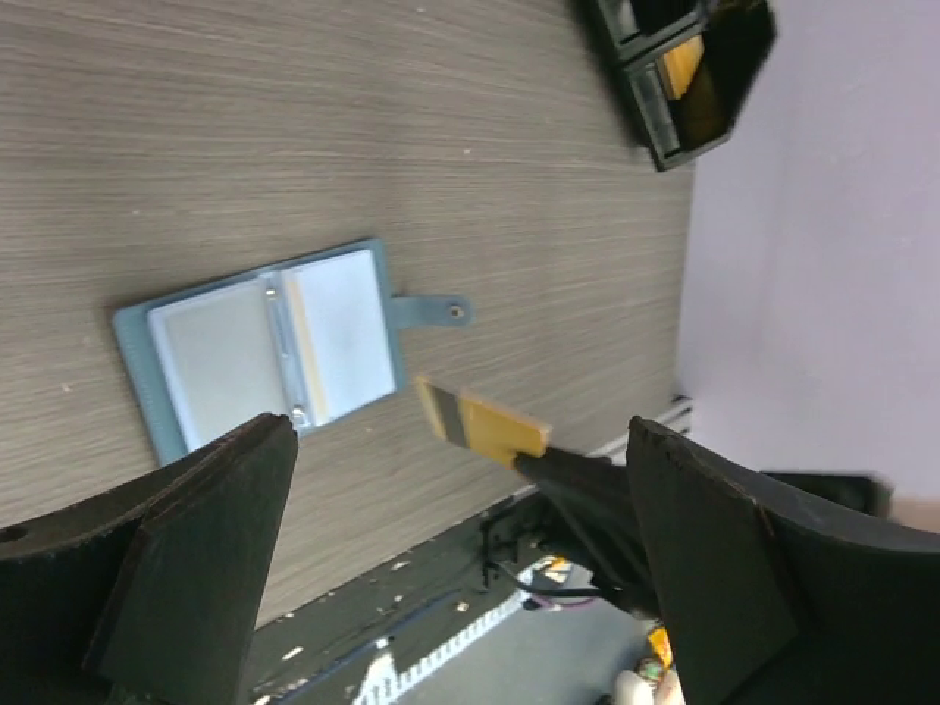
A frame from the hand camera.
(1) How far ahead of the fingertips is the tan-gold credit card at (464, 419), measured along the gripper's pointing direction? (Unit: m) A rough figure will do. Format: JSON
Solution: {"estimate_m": 0.05}
